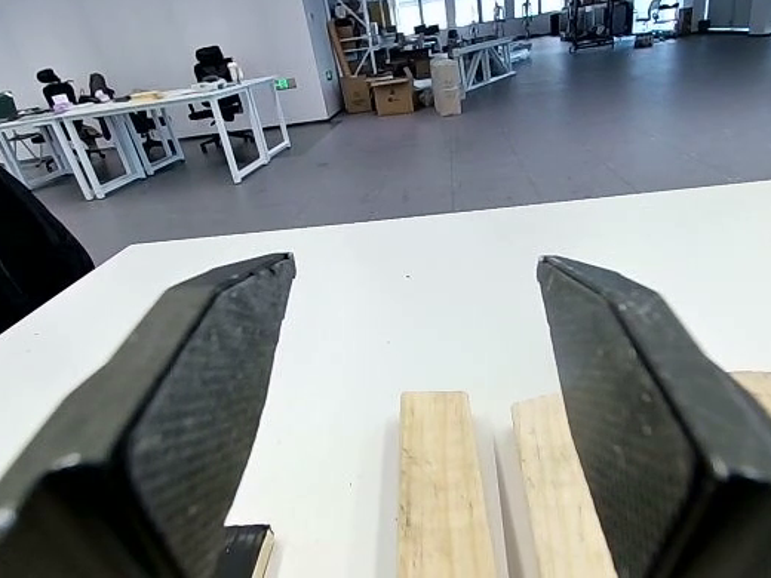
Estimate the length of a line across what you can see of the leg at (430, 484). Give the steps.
Actual span ~ 3.4 cm
Edges: (399, 484), (482, 484)
Apparent span = 482 - 399 = 83 px
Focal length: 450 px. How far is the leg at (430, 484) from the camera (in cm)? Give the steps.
Depth = focal length * actual span / apparent span = 450 * 3.4 / 83 = 18.4 cm
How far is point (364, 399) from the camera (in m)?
0.264
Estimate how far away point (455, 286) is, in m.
0.361
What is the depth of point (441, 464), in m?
0.190
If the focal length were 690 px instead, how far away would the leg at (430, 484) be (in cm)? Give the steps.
Depth = focal length * actual span / apparent span = 690 * 3.4 / 83 = 28.3 cm
